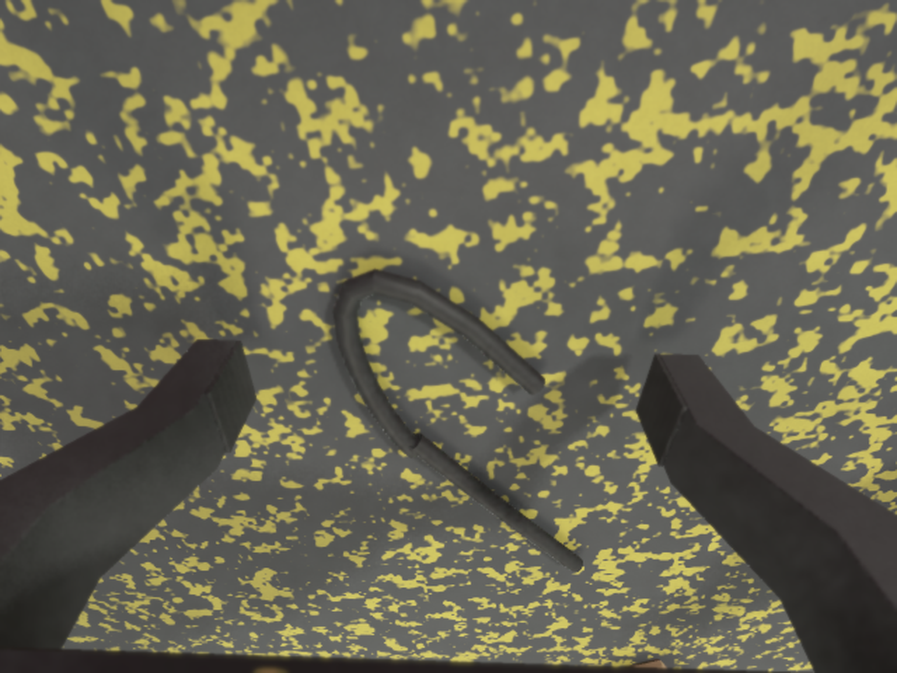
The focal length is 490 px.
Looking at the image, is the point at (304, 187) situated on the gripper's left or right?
Left.
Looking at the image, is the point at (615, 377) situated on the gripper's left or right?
Right.
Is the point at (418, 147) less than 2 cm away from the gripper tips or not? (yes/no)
No.
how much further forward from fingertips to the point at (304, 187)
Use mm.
~11 mm.
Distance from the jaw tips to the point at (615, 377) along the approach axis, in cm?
~1.3 cm.
